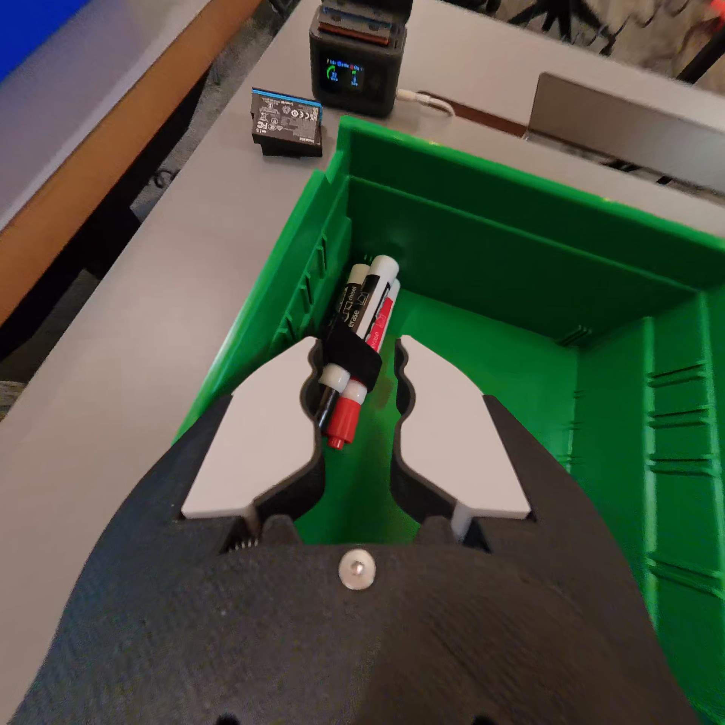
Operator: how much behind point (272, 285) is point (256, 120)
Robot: 127 millimetres.
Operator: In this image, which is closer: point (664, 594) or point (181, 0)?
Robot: Point (664, 594).
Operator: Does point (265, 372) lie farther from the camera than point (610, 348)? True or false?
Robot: False.
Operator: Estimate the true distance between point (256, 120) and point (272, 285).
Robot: 213 millimetres.
